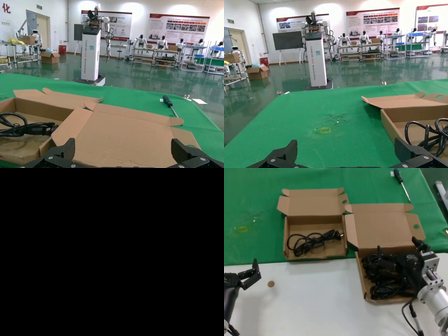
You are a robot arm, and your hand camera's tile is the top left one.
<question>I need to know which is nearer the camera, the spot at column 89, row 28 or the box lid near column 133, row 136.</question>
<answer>The box lid near column 133, row 136.</answer>
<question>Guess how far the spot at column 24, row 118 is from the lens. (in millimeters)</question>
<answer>343 millimeters.</answer>
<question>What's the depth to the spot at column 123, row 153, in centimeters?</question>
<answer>28.5 centimeters.</answer>
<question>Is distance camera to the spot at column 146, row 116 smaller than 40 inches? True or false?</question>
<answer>True.</answer>
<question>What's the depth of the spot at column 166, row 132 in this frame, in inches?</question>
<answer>14.5 inches.</answer>
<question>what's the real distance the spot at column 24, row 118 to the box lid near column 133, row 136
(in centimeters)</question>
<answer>27.7 centimeters.</answer>
